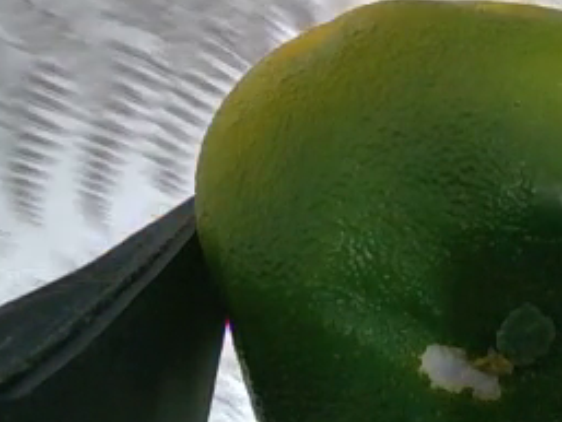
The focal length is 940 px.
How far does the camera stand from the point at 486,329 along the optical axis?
0.111m

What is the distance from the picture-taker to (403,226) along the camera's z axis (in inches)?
4.23

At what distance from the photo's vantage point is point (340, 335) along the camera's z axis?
0.374ft

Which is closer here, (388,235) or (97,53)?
(388,235)

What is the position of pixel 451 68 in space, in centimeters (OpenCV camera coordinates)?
(2.0, -1.7, 10.8)

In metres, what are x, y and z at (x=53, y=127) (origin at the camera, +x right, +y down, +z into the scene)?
(-0.062, -0.024, 0.281)

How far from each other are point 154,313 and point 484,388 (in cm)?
4.0

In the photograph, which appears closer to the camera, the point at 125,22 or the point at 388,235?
the point at 388,235

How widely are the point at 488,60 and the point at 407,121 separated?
13 mm

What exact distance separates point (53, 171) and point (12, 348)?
0.640 ft

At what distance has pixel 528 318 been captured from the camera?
0.359 ft

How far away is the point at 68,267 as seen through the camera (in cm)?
28.9

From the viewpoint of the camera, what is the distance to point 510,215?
105mm

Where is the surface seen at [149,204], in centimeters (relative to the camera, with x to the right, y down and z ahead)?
(-3.7, -0.3, 29.1)

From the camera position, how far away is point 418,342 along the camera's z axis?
0.112 m

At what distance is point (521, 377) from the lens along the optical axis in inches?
4.48

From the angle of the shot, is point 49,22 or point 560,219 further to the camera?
point 49,22

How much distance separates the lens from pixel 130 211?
0.954ft

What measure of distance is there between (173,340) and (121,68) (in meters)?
0.171

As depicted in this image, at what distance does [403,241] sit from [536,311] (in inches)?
0.72
